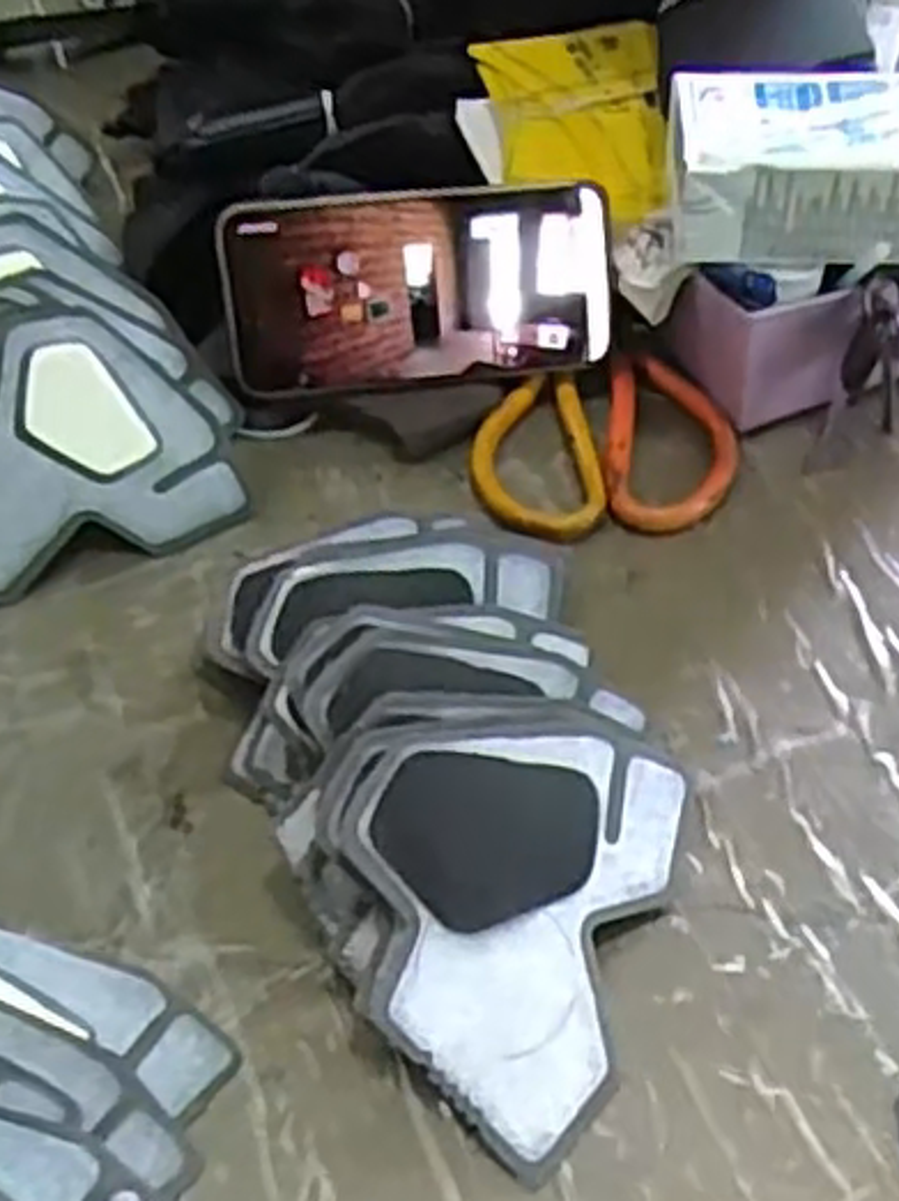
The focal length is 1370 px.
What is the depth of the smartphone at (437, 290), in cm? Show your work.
Opposite edges: (224, 305), (611, 273)
Real span across the line of sight ≈ 15.7 cm
Apparent span = √((611 − 224)² + (305 − 273)²) = 388 px
Distance = focal length × real span / apparent span = 1370 × 15.7 / 388 = 55.4 cm
